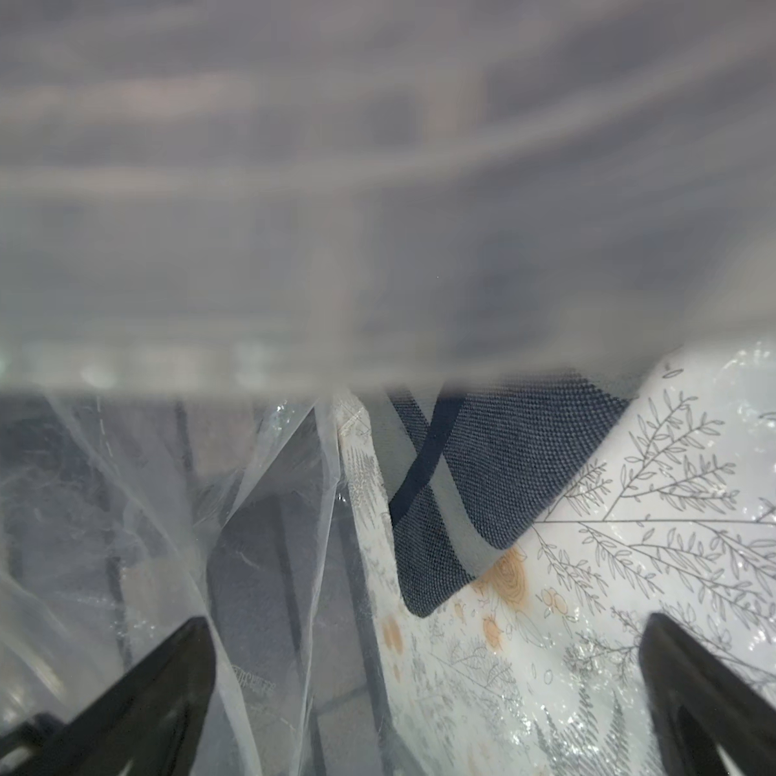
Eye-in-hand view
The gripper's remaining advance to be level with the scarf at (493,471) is 12 centimetres.
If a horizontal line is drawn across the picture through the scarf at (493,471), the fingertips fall below it.
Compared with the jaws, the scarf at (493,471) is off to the right.
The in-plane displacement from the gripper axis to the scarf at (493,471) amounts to 4 centimetres right and 5 centimetres down.
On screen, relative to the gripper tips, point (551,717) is lower.
